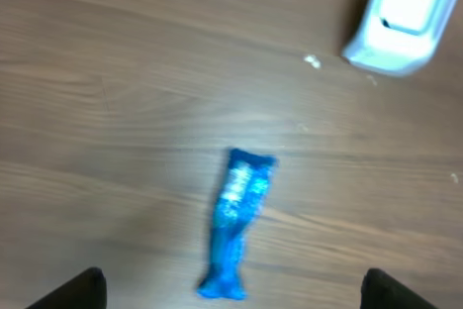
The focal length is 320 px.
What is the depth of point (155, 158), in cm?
40.2
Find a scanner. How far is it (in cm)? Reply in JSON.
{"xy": [402, 28], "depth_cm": 38.0}
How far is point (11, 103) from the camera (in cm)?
37.7
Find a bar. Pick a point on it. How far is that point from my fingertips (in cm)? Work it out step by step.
Where the fingertips would meet: at (226, 286), depth ≈ 9.5 cm
Bar: at (237, 221), depth ≈ 38.5 cm
Ahead = object depth - fingertip depth = 38.5 - 9.5 = 29.0 cm
Right of the fingertips ≈ 1.0 cm
Down from the fingertips ≈ 2.5 cm
Distance = sqrt(ahead^2 + right^2 + down^2) = sqrt(29.0^2 + 1.0^2 + 2.5^2) = 29.1 cm
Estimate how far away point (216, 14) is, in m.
0.412
